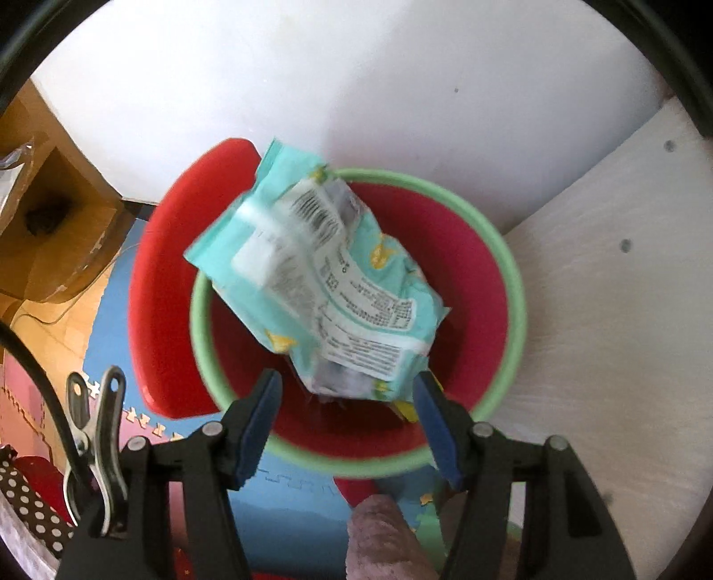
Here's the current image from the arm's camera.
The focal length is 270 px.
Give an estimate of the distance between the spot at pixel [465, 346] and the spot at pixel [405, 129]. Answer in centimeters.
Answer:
Looks like 23.8 cm.
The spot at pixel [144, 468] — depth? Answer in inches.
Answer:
About 2.0 in.
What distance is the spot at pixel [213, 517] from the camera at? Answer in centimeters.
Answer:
I'd estimate 4.3 cm.
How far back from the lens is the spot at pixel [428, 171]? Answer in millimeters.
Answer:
I'd say 305 mm.
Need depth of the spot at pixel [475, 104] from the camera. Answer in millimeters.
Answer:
That's 190 mm.
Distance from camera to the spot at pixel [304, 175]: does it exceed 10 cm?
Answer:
Yes.
